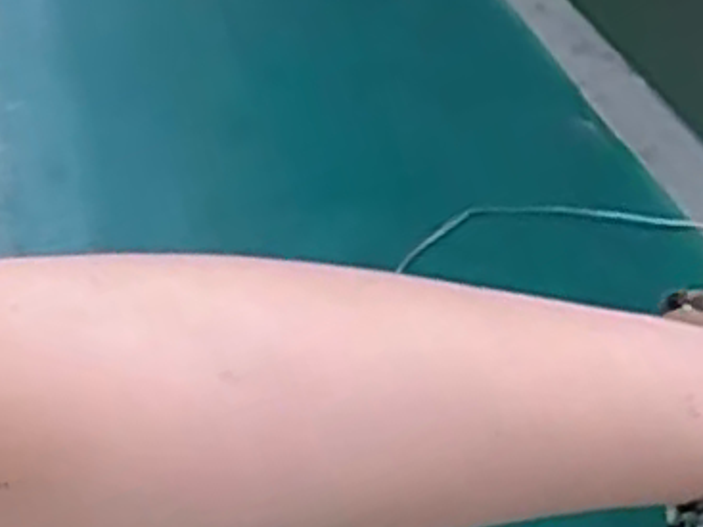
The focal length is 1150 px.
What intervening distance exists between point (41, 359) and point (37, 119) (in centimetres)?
44.1

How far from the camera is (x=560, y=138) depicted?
2.032ft

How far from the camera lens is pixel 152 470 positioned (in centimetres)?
22.5

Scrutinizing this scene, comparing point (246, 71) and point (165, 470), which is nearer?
point (165, 470)

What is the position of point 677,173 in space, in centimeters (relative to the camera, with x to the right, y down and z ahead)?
(17.5, -4.9, 62.2)

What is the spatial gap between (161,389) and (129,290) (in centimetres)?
2.1

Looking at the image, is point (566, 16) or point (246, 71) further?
point (566, 16)

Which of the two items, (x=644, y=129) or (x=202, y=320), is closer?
(x=202, y=320)

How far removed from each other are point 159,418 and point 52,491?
0.024m

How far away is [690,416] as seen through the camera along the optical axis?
248 millimetres

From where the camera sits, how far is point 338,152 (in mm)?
637

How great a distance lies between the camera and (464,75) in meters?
0.651

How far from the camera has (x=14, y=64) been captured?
62.2cm

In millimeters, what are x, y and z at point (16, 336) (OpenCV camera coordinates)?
(-61, 13, 211)

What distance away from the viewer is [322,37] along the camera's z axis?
0.702m

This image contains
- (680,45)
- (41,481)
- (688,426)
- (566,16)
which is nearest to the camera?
(41,481)

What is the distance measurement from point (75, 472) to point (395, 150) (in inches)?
16.79

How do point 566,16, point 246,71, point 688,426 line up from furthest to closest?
point 566,16, point 246,71, point 688,426

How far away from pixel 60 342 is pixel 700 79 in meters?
1.176

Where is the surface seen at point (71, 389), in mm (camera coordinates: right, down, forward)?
(-52, 23, 214)

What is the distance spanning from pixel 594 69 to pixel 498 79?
0.088 m

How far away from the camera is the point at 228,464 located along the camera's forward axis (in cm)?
23.1

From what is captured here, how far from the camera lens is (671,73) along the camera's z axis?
129.2 centimetres
